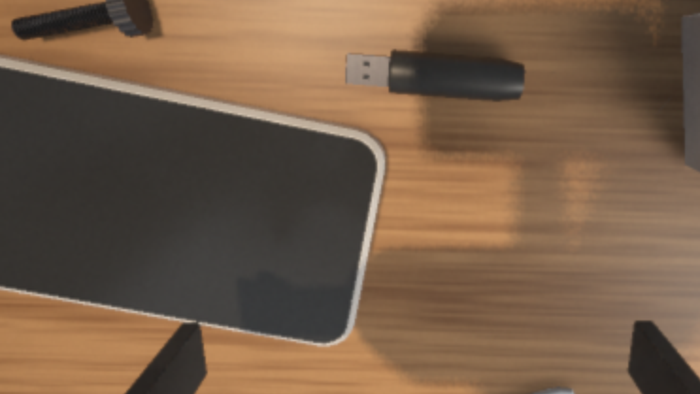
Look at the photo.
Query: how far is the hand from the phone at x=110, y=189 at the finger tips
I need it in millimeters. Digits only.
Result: 103
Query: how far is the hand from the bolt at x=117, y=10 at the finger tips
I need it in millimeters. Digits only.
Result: 115
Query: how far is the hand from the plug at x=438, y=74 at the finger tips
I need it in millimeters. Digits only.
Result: 71
